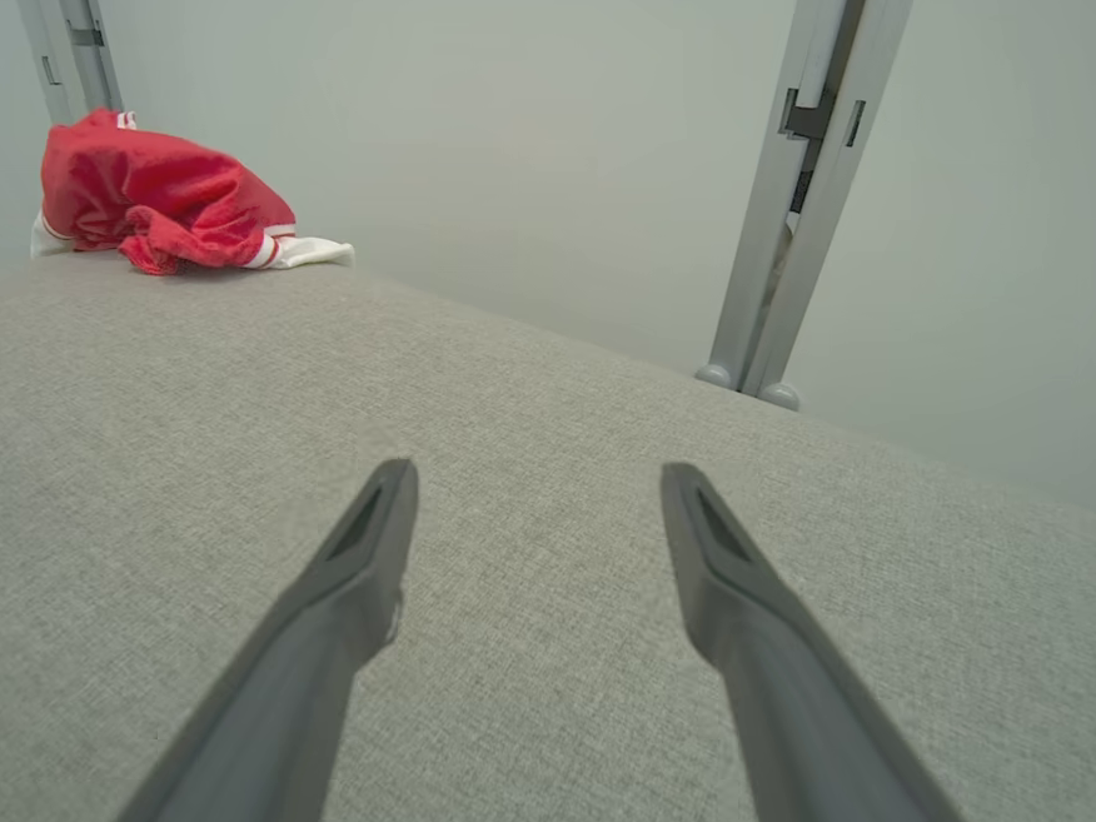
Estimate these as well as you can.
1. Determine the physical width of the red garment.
Approximately 9.9 cm.
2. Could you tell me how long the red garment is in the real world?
Approximately 17.2 cm.
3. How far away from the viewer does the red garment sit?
Approximately 45.5 cm.
